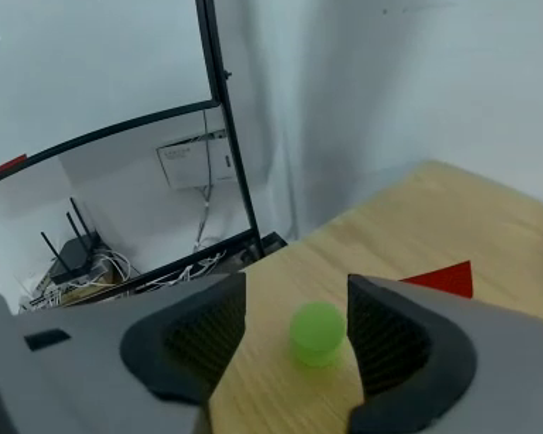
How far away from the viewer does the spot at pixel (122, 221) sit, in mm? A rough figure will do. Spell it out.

Seven hundred seventy-six millimetres

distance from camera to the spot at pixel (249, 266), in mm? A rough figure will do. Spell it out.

One hundred eighty-four millimetres

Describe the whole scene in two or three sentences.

A gripper with dark ridged fingertips reaches over a light wooden tabletop, with a small green object between its fingers and a red piece nearby. Behind the table are white walls, a black-framed panel, and a white box on the wall with a cable running down from it. At the lower left, a black device with antennas sits among tangled white cables.

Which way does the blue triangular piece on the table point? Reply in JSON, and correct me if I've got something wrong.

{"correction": "The triangular piece on the table is red, not blue.", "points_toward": "left"}

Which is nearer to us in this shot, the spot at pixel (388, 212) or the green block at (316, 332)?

The green block at (316, 332)

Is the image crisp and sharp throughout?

No, it looks somewhat soft and blurry.

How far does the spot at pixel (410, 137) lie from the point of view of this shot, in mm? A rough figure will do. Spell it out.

Three hundred two millimetres

